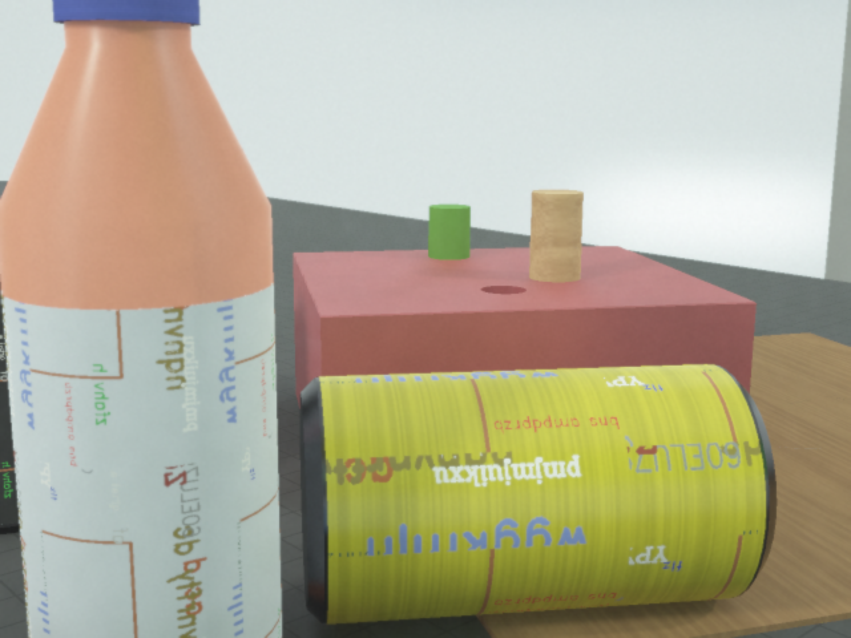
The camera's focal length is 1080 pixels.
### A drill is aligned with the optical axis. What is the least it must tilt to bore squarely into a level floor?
78 degrees.

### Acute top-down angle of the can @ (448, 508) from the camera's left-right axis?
8 degrees.

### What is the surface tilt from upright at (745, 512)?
5 degrees.

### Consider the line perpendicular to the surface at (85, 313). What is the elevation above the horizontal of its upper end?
2 degrees.

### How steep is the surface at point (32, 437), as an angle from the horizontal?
90 degrees.

